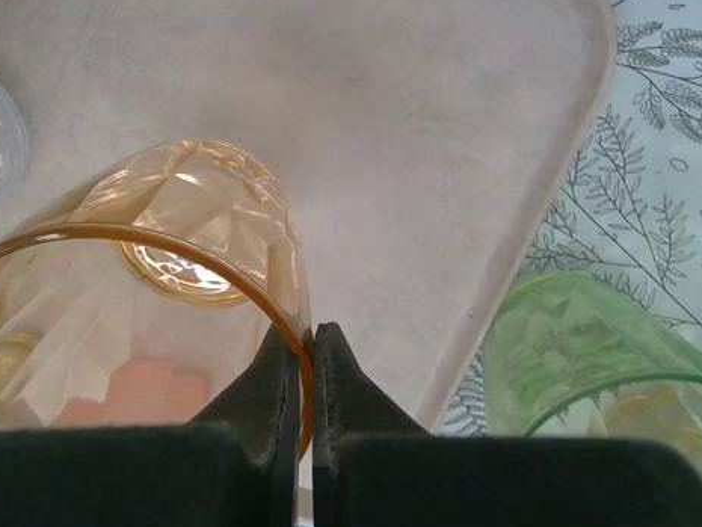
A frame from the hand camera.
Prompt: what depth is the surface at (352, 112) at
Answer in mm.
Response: 225 millimetres

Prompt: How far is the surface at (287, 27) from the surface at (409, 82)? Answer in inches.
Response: 2 inches

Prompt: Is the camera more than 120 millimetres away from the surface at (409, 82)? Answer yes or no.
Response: Yes

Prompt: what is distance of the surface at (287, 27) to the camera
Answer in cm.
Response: 21 centimetres

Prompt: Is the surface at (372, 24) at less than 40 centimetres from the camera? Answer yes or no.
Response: Yes

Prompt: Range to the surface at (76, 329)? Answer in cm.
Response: 17 centimetres

